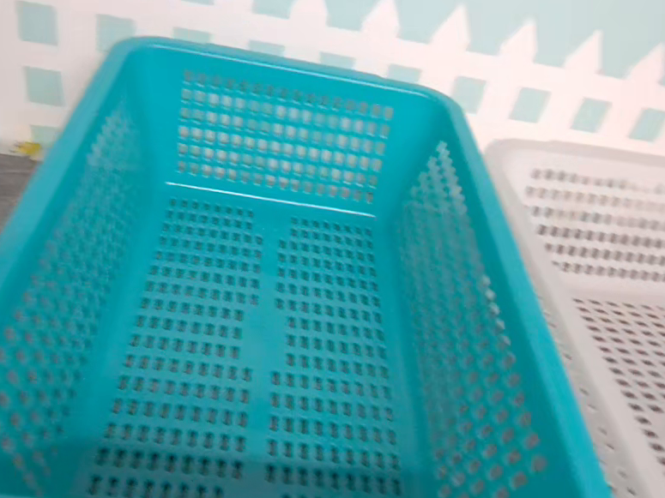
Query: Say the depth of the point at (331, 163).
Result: Approx. 47.5 cm.
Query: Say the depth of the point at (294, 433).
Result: Approx. 33.2 cm.
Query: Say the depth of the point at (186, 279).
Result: Approx. 40.0 cm.
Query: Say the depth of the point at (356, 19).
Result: Approx. 47.0 cm.
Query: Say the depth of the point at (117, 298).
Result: Approx. 36.7 cm.
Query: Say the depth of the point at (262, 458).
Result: Approx. 31.7 cm.
